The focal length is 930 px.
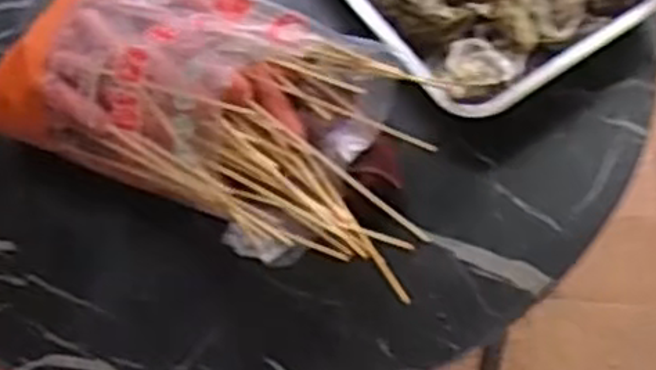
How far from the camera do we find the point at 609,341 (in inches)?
56.05

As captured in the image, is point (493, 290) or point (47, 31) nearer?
point (493, 290)

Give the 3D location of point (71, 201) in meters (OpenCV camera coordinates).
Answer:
(-0.231, 0.015, 0.912)

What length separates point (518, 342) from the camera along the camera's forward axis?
1450mm

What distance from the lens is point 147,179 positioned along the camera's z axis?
2.767ft

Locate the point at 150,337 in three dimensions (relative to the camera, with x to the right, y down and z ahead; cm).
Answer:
(-14.9, 13.1, 84.4)

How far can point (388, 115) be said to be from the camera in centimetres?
83.7

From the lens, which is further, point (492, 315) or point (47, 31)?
point (47, 31)

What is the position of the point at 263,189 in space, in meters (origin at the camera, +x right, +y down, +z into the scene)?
(-0.052, 0.003, 0.813)

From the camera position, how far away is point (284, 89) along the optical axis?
34.21 inches

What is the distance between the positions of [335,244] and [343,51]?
17.8cm

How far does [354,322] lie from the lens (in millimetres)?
811

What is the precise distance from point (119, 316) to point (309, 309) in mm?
166

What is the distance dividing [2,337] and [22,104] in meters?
0.20

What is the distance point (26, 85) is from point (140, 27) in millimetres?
122

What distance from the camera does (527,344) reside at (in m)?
1.45

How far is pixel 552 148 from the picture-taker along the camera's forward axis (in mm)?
846

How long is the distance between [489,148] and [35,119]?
408 mm

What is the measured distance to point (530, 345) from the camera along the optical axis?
4.737ft

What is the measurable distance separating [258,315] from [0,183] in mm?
283
